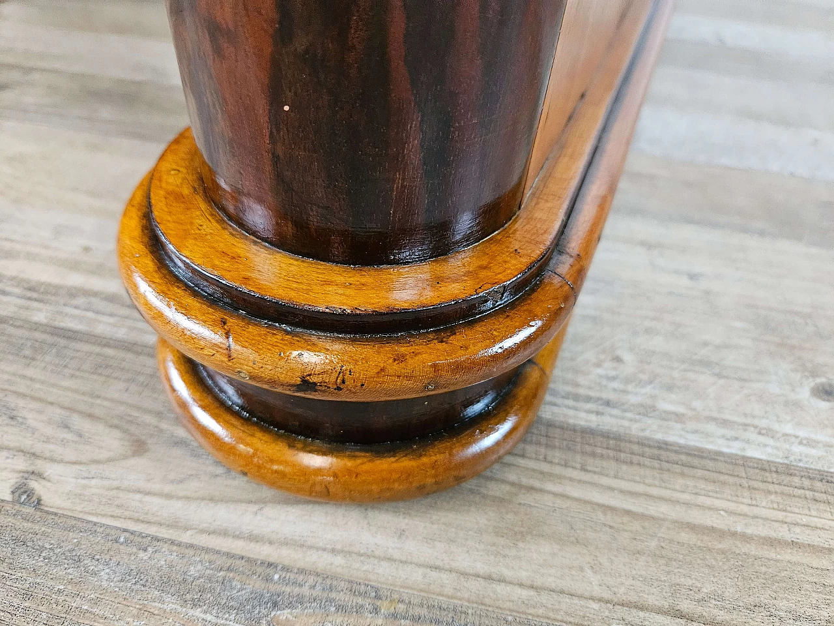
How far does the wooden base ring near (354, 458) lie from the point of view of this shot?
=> about 32.9 centimeters
